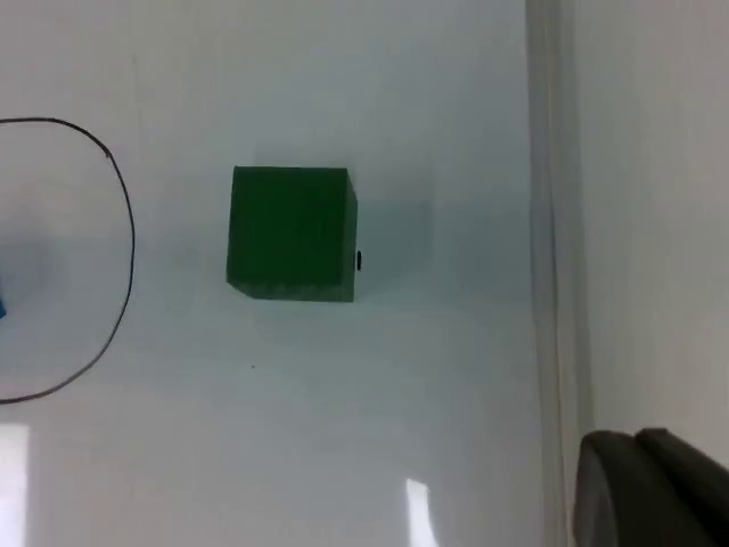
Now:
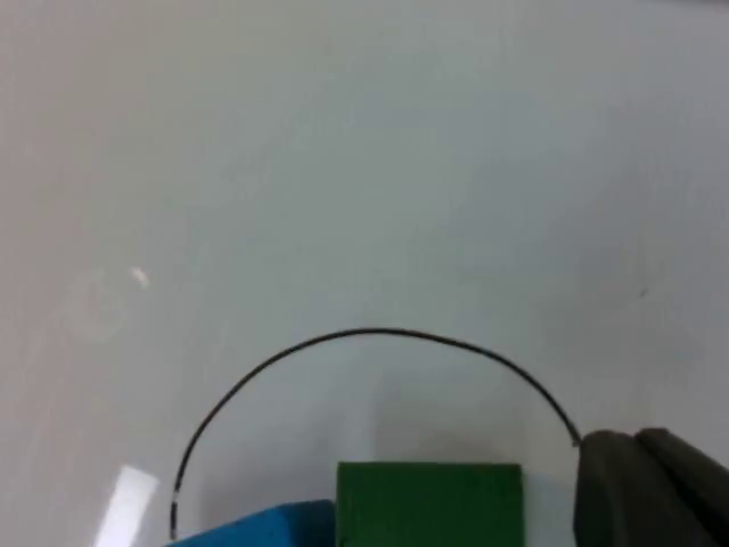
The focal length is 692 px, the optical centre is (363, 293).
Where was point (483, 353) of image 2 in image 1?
[49, 118]
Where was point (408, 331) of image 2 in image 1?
out of view
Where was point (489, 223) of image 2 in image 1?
[37, 32]
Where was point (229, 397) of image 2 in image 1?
out of view
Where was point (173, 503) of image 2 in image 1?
out of view
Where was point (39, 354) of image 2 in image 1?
out of view
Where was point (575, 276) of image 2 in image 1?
[98, 51]
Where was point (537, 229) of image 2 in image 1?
[68, 27]
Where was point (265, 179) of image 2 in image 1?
out of view
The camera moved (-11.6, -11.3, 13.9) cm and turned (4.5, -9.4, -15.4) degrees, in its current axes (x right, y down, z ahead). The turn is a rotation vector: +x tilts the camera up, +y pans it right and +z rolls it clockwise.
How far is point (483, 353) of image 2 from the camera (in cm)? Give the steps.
In image 1: (49, 118)
Lens distortion: small
Without the rotation = (49, 118) rotated by (-4.5, 9.4, 15.4) degrees = (226, 125)
Shift in x = 226 - 483 = -257 px
Pixels from centre = 226 - 363 = -137 px
Depth = (focal length * move right - pixels from centre * move ahead) / shift = (692 * (-11.6) - (-137) * 13.9) / (-257) = (-8027.2 - (-1904.3)) / (-257) = -6122.9 / (-257) = 23.8 cm
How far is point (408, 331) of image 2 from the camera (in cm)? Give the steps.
In image 1: out of view, so can't triangulate
Estimated depth: about 25.1 cm
